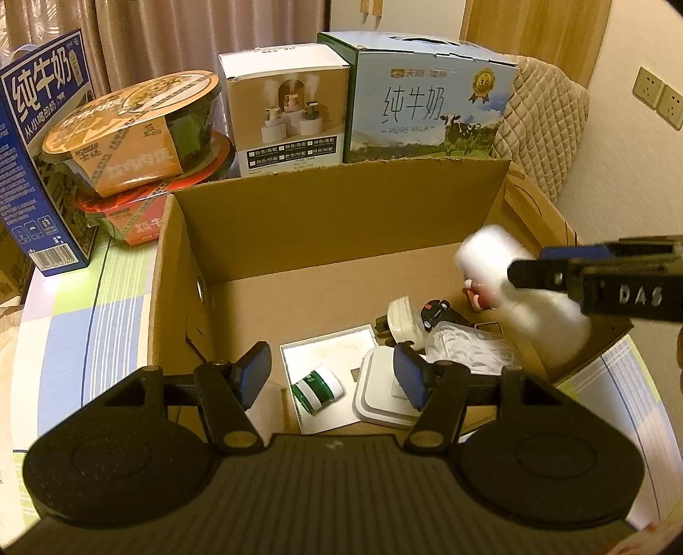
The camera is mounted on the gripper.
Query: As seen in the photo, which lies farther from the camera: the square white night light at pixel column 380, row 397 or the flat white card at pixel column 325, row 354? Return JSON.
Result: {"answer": "flat white card"}
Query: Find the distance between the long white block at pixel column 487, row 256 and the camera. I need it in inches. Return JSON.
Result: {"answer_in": 7.8}
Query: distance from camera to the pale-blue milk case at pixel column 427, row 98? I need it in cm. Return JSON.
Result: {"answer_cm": 34.5}
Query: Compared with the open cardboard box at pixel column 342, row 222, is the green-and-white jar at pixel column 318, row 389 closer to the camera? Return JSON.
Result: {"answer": true}
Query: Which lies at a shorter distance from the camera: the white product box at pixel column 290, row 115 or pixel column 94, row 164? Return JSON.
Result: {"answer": "pixel column 94, row 164"}
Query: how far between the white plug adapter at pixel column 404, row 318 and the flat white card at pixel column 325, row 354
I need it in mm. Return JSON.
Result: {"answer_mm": 79}
